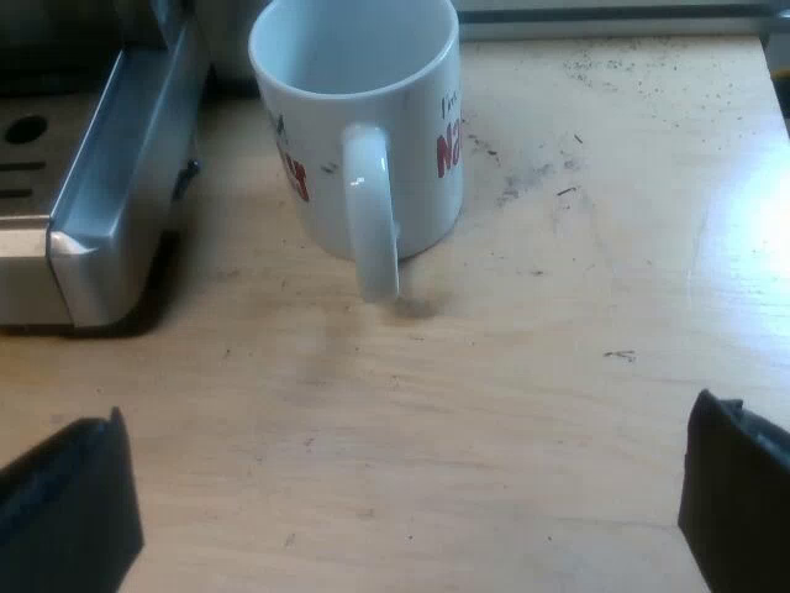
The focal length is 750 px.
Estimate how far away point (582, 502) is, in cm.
27.2
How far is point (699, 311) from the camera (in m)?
0.314
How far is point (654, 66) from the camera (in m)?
0.408
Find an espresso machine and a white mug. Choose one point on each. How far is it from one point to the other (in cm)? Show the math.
Espresso machine: at (103, 77), depth ≈ 35.5 cm
White mug: at (358, 77), depth ≈ 34.9 cm
Gap across the image ≈ 11.9 cm
Depth gap = 35.5 - 34.9 = 0.6 cm
Straight-line distance = sqrt(gap across the image^2 + depth gap^2) = sqrt(11.9^2 + 0.6^2) = 11.9 cm
